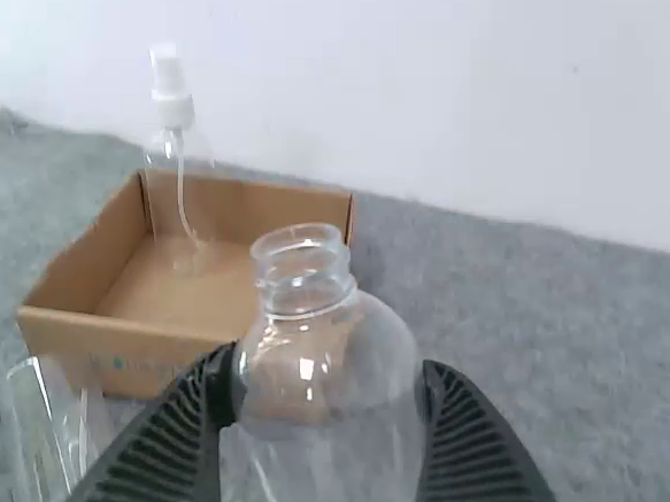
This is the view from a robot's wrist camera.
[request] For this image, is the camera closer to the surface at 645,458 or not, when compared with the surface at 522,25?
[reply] yes
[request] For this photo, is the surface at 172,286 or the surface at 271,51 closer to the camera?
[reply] surface at 172,286
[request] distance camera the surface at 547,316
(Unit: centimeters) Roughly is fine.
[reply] 41
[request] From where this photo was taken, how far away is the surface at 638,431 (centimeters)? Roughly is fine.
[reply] 33
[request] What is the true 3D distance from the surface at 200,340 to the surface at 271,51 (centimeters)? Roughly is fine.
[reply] 31
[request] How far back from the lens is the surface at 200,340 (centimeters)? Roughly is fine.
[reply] 26
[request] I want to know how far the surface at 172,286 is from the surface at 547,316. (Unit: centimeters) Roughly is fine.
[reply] 29
